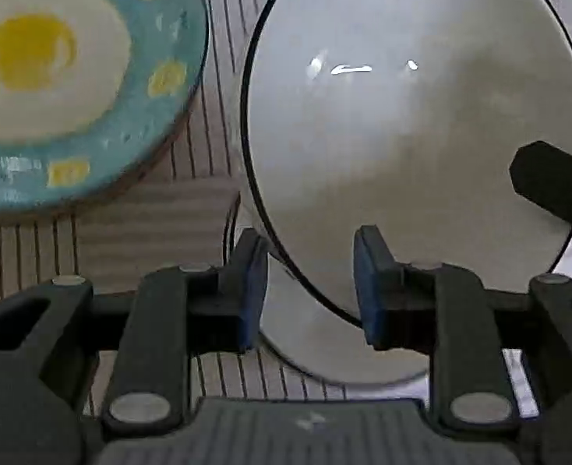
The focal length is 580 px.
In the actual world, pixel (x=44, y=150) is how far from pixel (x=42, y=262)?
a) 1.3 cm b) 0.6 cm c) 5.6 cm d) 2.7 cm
c

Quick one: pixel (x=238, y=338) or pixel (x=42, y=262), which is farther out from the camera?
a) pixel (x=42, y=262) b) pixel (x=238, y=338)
a

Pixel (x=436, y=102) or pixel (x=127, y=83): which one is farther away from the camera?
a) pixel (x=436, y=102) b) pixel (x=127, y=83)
b

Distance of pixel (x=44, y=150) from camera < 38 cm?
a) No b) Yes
b

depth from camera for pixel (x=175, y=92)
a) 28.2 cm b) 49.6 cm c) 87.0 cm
a

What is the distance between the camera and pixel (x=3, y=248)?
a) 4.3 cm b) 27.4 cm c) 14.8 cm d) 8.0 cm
b

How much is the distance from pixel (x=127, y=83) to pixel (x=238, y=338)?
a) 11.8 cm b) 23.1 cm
b

